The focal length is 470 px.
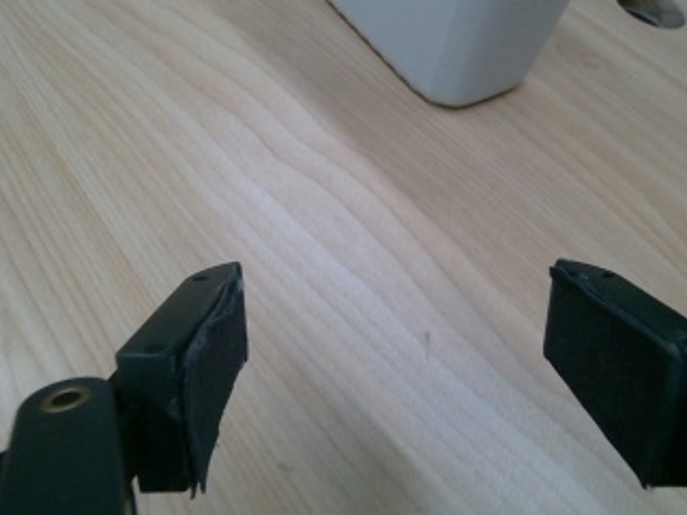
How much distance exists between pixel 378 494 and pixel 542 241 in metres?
0.12

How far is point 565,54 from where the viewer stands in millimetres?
262

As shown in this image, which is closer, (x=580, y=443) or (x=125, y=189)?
(x=580, y=443)

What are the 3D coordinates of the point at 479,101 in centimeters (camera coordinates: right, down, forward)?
(6.8, -7.8, 23.0)

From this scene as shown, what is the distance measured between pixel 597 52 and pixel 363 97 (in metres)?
0.15

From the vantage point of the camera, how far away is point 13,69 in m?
0.20

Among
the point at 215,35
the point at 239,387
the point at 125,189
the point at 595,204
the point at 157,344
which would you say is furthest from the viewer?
the point at 215,35

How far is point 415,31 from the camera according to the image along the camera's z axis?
8.09 inches

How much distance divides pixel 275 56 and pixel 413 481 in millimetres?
194

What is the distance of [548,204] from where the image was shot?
202mm

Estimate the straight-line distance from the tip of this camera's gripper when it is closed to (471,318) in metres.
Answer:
0.07

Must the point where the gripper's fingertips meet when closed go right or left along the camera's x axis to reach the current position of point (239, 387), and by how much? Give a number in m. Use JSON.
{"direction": "left", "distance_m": 0.045}

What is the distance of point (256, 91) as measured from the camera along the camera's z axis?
0.21 meters

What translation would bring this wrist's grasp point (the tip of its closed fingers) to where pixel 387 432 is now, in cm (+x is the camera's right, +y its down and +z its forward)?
(0.1, 4.8, 3.3)

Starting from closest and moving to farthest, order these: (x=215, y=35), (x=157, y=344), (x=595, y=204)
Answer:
(x=157, y=344), (x=595, y=204), (x=215, y=35)

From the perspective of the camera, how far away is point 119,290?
0.16 m

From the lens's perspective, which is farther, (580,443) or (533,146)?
(533,146)

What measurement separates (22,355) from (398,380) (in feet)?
0.38

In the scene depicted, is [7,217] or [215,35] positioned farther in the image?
[215,35]

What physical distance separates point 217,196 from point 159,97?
2.34 inches

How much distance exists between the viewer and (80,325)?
5.88 inches

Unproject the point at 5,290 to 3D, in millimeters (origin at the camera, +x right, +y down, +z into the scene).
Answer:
(-108, 11, 152)

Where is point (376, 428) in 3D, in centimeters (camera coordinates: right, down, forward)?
(1.0, 5.3, 14.5)

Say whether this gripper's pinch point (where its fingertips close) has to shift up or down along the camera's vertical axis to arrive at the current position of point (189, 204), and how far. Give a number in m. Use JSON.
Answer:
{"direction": "up", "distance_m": 0.026}

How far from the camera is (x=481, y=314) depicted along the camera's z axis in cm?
17.0

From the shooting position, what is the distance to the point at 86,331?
149mm

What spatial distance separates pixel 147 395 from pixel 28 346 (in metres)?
0.10
